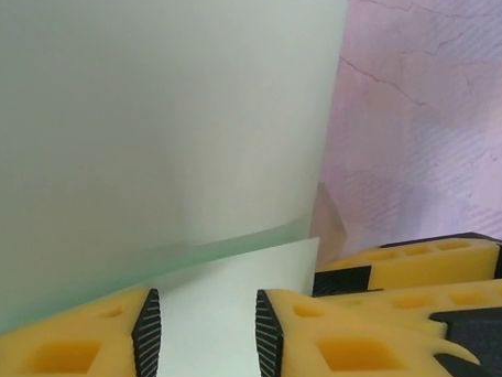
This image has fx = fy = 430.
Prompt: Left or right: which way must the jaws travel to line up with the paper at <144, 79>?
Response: Left.

